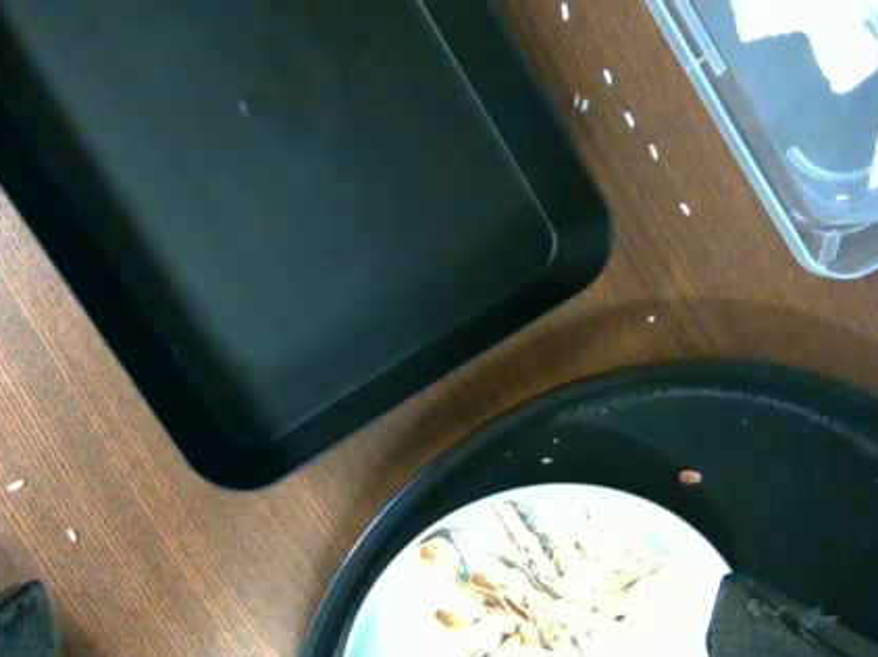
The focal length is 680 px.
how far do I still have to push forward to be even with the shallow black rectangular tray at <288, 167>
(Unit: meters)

About 0.224 m.

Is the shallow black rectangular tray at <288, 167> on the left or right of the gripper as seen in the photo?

Left.

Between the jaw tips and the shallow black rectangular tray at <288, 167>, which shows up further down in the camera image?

The jaw tips.

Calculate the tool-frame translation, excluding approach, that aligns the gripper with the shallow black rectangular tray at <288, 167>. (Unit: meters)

Left: 0.042 m, up: 0.026 m.

